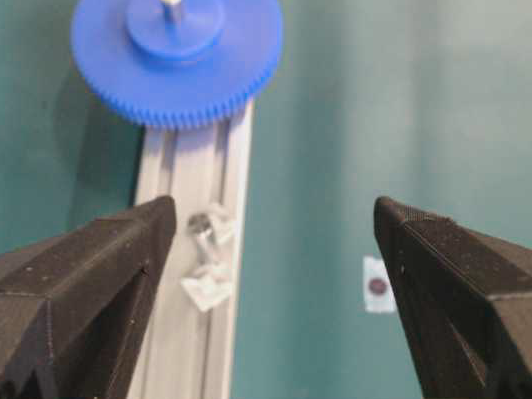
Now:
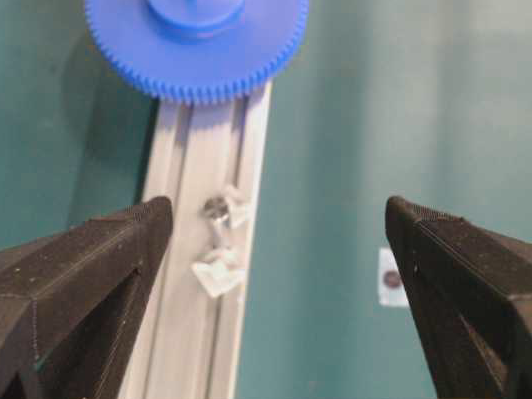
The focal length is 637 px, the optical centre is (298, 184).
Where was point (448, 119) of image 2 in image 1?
[424, 131]
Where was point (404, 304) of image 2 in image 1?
[390, 309]
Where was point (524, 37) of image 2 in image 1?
[493, 49]
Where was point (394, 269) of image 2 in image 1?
[379, 276]
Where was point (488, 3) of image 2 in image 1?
[457, 19]
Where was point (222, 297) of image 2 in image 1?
[212, 311]
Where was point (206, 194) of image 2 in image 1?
[192, 212]
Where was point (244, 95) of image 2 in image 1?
[225, 118]
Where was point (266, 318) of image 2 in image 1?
[257, 330]
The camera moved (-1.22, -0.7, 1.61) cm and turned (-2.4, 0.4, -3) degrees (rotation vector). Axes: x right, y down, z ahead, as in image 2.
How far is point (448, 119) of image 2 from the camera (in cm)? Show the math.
In image 1: (424, 131)
Lens distortion: small
Without the rotation = (424, 131) rotated by (2.4, -0.4, 3) degrees = (423, 111)
Disparity in x = 423 - 448 = -25 px
Pixels from centre = 423 - 298 = 125 px
Depth = (focal length * move right - pixels from centre * move ahead) / disparity = (637 * (-1.22) - 125 * 1.61) / (-25) = (-777.14 - 201.25) / (-25) = -978.39 / (-25) = 39.1 cm
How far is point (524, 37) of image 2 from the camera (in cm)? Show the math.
In image 1: (493, 49)
Lens distortion: small
Without the rotation = (493, 49) rotated by (2.4, -0.4, 3) degrees = (498, 32)
Disparity in x = 498 - 524 = -26 px
Pixels from centre = 498 - 298 = 200 px
Depth = (focal length * move right - pixels from centre * move ahead) / disparity = (637 * (-1.22) - 200 * 1.61) / (-26) = (-777.14 - 322) / (-26) = -1099.14 / (-26) = 42.3 cm
